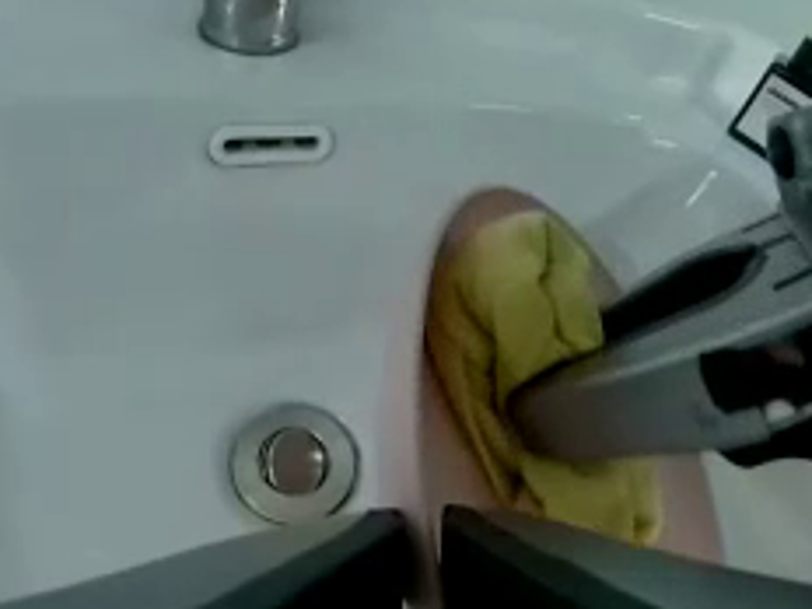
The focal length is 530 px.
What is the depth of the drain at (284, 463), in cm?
26.1
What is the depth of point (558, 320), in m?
0.161
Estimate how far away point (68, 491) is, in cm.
20.3
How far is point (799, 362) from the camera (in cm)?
11.2
